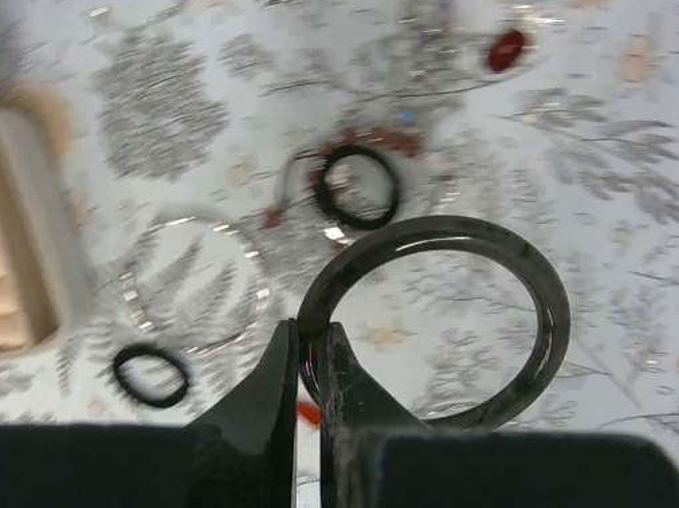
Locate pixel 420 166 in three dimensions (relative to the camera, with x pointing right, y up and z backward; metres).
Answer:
(0.034, 0.037, -0.224)

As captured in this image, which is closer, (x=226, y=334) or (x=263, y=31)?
(x=263, y=31)

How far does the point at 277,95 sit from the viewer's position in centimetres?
22.0

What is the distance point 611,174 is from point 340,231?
0.116 meters

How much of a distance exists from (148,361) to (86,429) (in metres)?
0.234

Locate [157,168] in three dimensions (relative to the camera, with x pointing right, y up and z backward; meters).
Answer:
(-0.080, 0.038, -0.229)

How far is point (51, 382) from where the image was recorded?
10.09 inches

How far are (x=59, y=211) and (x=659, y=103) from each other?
25.7cm

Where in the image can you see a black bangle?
[434, 227]

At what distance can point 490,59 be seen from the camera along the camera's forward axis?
212 mm

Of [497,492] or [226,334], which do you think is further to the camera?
[226,334]

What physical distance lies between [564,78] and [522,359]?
12.3cm

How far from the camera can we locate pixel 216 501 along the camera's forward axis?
1.32 inches

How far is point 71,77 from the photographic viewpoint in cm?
22.1

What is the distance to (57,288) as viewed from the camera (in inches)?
8.55

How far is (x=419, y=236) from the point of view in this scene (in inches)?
5.26

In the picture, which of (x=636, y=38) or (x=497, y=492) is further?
(x=636, y=38)

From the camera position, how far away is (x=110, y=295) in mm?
244
